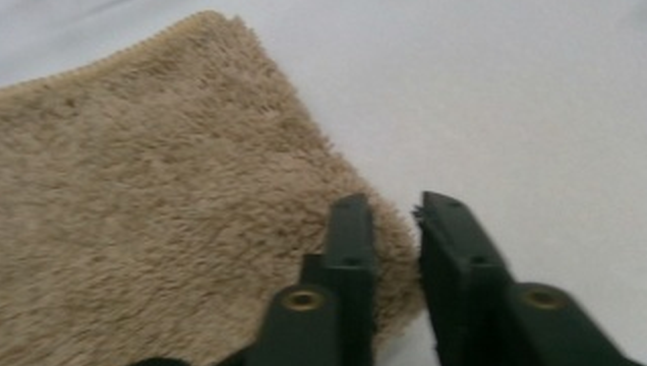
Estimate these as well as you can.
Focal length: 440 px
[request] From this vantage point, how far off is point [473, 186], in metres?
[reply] Approximately 0.159 m.
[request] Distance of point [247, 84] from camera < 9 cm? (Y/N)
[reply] N.
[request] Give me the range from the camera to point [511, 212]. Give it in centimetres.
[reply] Approximately 15.5 cm.
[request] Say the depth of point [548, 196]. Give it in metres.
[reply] Approximately 0.160 m.
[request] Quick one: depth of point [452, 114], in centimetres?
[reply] Approximately 17.6 cm.
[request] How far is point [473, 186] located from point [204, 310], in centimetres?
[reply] Approximately 10.5 cm.
